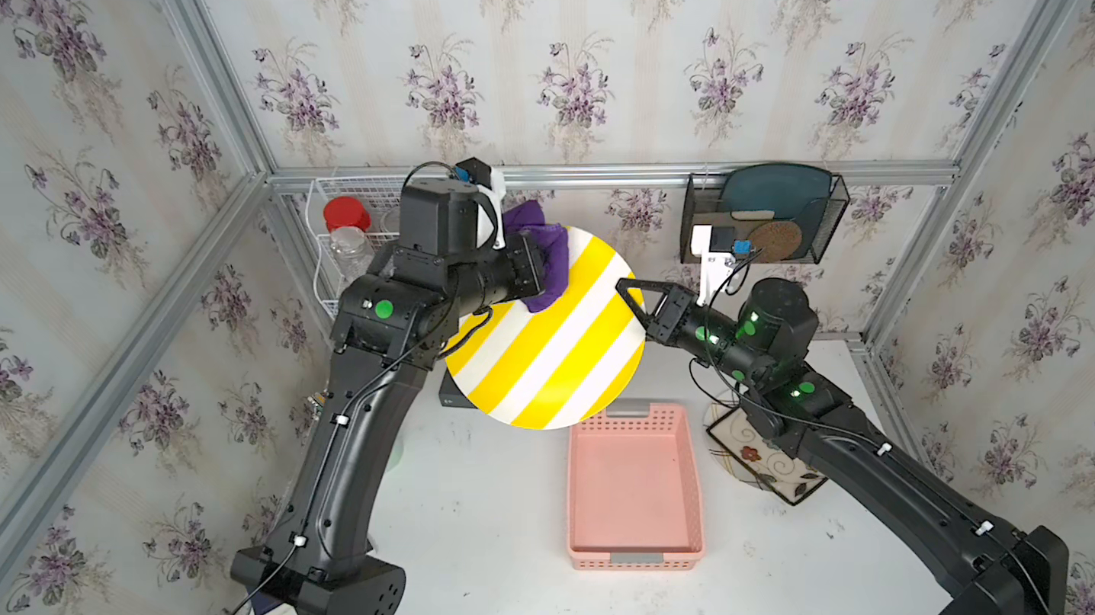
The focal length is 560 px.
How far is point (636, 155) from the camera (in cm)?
97.5
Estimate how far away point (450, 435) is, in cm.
107.0
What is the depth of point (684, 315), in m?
0.61
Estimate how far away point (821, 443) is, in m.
0.53
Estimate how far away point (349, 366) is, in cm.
44.2
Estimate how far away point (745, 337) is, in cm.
56.0
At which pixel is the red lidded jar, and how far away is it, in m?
(338, 212), 0.928 m
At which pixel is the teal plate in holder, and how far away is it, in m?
(789, 193), 0.939 m
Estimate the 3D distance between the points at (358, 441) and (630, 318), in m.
0.35
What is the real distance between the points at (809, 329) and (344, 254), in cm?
69.2
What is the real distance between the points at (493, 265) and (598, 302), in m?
0.16
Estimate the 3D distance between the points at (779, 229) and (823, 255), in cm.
11.4
